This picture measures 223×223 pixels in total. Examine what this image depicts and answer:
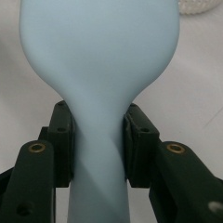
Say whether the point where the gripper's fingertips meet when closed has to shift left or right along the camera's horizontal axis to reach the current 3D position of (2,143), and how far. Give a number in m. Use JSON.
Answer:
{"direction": "left", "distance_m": 0.088}

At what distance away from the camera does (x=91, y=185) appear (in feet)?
0.27

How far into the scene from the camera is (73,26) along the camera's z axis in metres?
0.07

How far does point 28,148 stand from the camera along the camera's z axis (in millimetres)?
66

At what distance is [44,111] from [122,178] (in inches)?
4.90

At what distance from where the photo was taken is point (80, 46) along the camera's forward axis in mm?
68

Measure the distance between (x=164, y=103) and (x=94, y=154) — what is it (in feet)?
0.43

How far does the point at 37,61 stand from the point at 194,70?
0.19 m

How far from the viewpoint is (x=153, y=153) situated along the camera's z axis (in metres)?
0.08

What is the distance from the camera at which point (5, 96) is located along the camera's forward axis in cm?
19.0

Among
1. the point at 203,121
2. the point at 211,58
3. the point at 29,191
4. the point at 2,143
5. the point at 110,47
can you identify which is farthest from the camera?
the point at 211,58

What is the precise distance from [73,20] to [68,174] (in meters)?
0.06

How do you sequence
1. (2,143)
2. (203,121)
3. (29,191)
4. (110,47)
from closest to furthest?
(29,191) → (110,47) → (2,143) → (203,121)

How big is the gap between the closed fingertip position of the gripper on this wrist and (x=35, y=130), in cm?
8.8

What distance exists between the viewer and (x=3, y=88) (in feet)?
0.64

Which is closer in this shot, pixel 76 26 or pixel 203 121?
pixel 76 26

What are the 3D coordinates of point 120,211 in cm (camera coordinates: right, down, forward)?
(0.3, 4.1, 8.5)

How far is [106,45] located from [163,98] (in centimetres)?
14.3

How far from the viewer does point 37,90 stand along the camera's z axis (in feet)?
0.64

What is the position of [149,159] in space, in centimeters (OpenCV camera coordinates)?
(1.4, 1.8, 7.9)

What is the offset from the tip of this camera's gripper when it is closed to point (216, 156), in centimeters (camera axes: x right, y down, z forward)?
(9.4, 3.1, 7.0)

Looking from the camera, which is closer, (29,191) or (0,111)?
(29,191)

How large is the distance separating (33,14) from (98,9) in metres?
0.02

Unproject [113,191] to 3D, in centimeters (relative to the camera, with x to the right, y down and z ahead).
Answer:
(0.1, 3.3, 8.4)

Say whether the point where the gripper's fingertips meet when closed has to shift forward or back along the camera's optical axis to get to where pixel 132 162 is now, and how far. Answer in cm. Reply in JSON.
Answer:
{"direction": "back", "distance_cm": 3.2}

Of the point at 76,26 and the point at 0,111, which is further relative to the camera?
the point at 0,111

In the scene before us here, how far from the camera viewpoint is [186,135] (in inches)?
7.41
